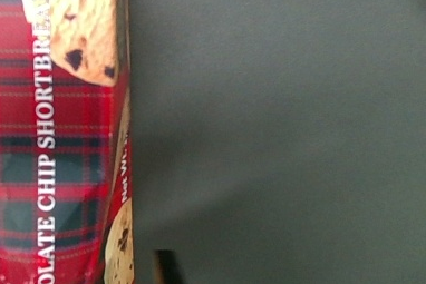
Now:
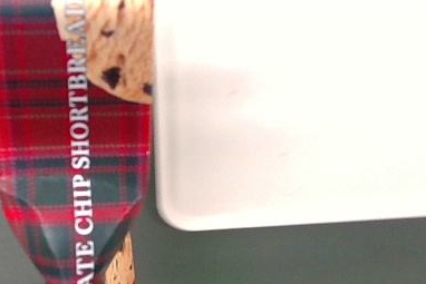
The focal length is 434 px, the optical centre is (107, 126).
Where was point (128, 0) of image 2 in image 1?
moved
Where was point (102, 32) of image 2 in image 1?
moved
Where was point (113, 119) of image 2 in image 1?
moved
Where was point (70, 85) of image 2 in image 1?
moved
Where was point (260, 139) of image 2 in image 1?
out of view
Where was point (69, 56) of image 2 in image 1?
moved
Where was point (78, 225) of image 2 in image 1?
moved
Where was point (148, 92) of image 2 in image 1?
moved
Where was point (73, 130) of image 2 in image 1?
moved
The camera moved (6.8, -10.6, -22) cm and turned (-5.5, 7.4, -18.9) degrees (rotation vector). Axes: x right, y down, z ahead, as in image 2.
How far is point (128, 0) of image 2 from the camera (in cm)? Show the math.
Match in image 1: it moved, so can't triangulate
Depth by eye ≈ 9.4 cm
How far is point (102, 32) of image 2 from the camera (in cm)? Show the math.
Match in image 1: it moved, so can't triangulate
Depth by eye ≈ 9.5 cm
